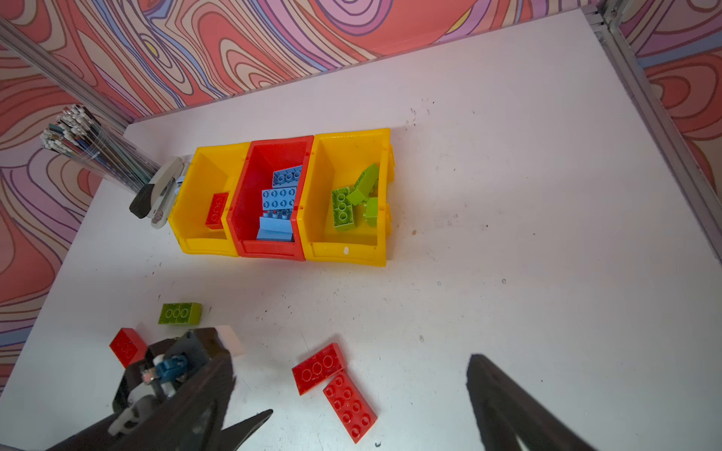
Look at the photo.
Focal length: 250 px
Estimate how far the loose green brick sits to the left or right of the gripper tips. I need it in millimetres. No need to be exact.
=> 272 mm to the left
Quick check: fingertips to the loose green brick, along the approach axis, how far (millimetres)? No need to be exact.
=> 251 mm
